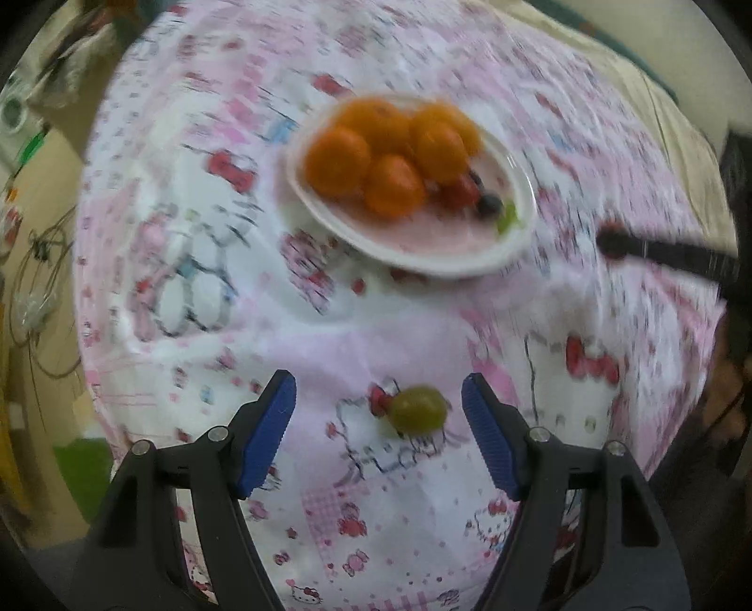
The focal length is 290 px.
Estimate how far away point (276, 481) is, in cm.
12.0
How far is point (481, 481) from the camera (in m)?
0.140
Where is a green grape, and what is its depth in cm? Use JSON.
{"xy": [416, 407], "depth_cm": 14.1}
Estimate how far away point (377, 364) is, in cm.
16.3
